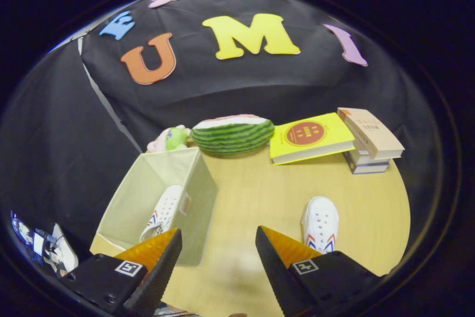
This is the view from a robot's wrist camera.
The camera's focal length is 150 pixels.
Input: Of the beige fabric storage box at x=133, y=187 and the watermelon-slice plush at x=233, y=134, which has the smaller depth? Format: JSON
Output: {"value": "beige fabric storage box"}
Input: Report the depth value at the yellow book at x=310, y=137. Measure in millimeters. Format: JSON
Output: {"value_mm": 377}
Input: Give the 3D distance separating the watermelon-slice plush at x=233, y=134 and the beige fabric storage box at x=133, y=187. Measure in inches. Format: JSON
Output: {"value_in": 13.0}
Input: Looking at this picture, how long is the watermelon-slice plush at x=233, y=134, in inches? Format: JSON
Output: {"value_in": 10.8}
